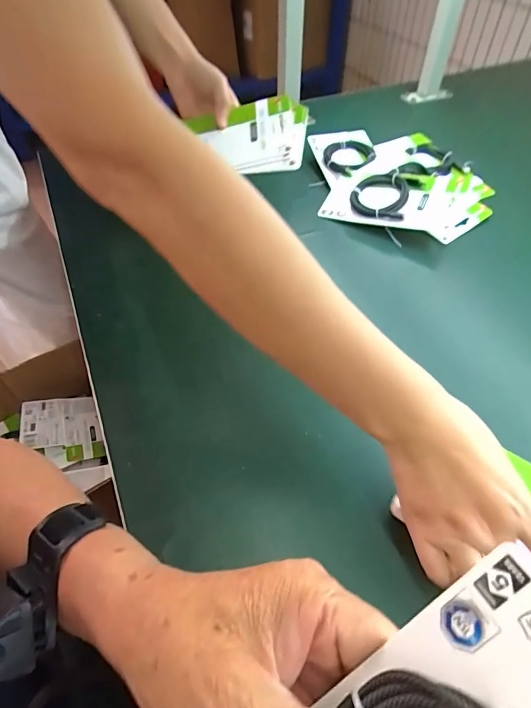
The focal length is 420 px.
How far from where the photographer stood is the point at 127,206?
24.8 cm

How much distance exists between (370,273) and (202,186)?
1.228 feet

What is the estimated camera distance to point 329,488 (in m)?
0.34

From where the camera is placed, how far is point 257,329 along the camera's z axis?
272 millimetres

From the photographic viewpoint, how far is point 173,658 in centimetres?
16.5

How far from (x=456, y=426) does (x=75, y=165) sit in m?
0.28

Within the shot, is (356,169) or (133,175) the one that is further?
(356,169)

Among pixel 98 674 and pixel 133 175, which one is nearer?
pixel 133 175

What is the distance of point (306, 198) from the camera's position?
1.986 ft

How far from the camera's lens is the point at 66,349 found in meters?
0.80

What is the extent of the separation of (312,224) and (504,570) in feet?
1.65

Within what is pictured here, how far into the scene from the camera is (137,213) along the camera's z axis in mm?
247

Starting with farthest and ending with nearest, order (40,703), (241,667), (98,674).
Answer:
(98,674), (40,703), (241,667)

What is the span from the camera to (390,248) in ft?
1.80

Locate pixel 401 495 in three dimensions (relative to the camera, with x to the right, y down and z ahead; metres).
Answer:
(0.092, 0.095, 0.284)

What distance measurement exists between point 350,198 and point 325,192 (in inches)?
1.91

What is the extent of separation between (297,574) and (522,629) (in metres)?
0.09

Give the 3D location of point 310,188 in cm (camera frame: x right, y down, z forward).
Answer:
(6.7, -24.2, 61.4)

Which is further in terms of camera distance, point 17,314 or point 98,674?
point 17,314

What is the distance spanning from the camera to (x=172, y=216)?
23.7 cm

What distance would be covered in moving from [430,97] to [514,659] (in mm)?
977

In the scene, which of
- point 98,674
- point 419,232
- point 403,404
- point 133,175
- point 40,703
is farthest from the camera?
point 419,232

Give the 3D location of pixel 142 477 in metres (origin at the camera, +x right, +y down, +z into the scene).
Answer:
(-0.103, 0.103, 0.351)
